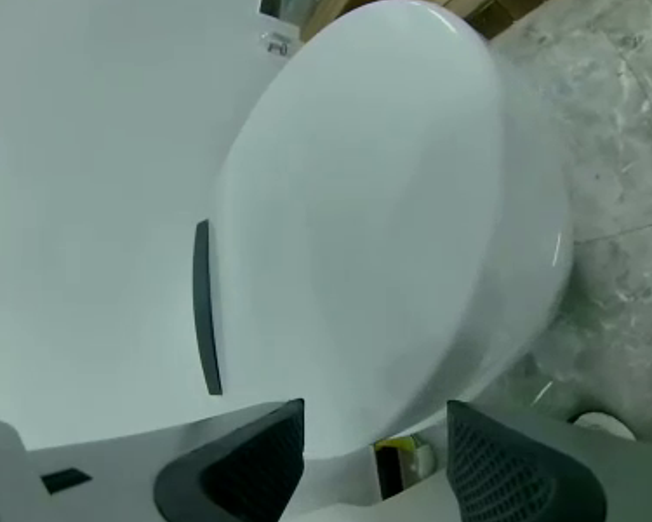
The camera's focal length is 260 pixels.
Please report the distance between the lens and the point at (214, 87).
76.7 centimeters
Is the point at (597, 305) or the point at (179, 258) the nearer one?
the point at (597, 305)
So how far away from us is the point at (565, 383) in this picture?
31.9 centimeters
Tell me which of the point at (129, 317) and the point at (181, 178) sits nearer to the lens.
the point at (129, 317)
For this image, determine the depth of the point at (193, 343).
58.8 centimeters
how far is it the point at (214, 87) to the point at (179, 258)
56.5 centimeters
